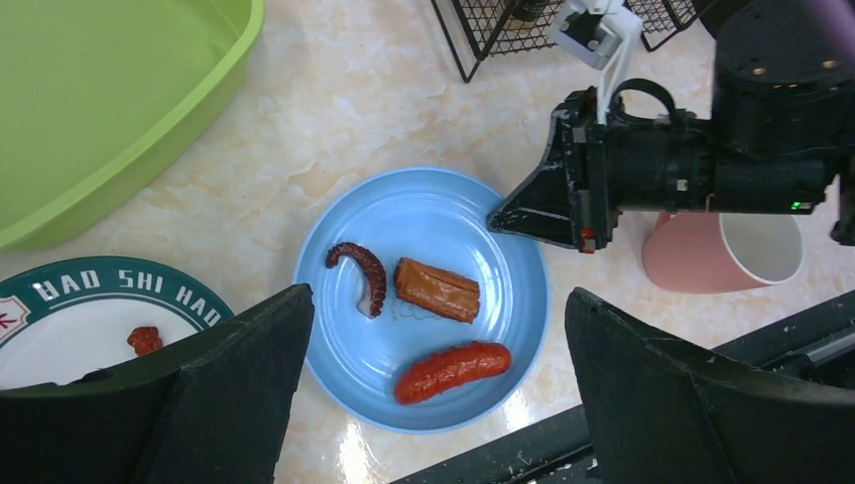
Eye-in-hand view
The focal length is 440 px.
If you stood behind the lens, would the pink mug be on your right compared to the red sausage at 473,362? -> yes
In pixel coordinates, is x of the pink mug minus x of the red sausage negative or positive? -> positive
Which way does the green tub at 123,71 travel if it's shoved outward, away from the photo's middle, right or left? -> left
